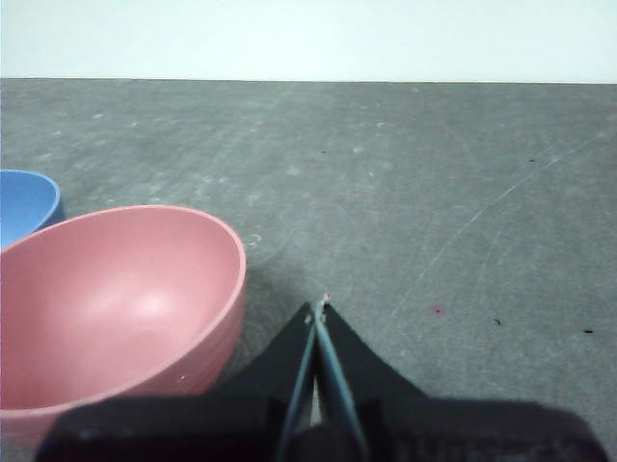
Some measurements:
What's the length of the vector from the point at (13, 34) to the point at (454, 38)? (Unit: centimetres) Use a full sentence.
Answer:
A straight line from the point at (13, 34) to the point at (454, 38) would be 82.9 cm long.
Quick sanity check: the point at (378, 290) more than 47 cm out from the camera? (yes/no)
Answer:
no
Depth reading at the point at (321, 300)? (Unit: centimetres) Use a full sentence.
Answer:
The estimated depth of the point at (321, 300) from the camera is 30.7 cm.
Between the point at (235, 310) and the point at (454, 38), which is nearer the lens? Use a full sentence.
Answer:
Of the point at (454, 38) and the point at (235, 310), the shallower in depth is the point at (235, 310).
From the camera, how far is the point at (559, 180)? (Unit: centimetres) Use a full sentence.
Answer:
The range from the camera to the point at (559, 180) is 42.7 cm.
